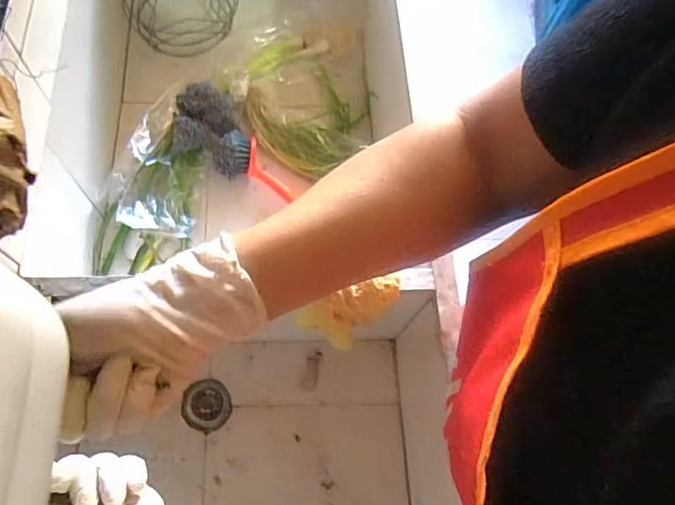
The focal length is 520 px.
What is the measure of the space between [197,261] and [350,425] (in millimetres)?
439

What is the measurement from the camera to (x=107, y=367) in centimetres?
25.2

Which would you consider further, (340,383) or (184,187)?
(184,187)

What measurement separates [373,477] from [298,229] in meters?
0.439

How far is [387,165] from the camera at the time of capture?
0.301m

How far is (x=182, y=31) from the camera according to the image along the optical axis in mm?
846

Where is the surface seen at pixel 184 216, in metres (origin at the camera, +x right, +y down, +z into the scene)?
(-0.219, -0.051, 0.715)

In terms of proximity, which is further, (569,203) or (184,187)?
(184,187)

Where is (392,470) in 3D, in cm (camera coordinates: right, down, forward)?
(6.2, 25.9, 62.5)

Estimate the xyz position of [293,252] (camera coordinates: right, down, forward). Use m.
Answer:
(-0.026, 0.000, 0.289)

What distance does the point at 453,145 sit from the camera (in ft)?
1.005

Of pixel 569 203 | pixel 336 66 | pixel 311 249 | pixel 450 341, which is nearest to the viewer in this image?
pixel 569 203

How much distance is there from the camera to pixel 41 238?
69.4 cm

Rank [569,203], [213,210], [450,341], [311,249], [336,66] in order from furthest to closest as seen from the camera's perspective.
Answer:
[336,66]
[213,210]
[450,341]
[311,249]
[569,203]

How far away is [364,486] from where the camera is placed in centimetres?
61.9

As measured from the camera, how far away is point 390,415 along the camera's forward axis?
652 millimetres

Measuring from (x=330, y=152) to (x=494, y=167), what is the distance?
0.483 meters

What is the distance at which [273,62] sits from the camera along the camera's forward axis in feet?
2.816

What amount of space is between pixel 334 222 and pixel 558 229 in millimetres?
115

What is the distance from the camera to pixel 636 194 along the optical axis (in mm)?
196

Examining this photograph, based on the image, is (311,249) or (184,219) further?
(184,219)

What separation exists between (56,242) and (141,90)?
12.45 inches

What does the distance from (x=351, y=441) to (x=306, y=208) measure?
430 mm
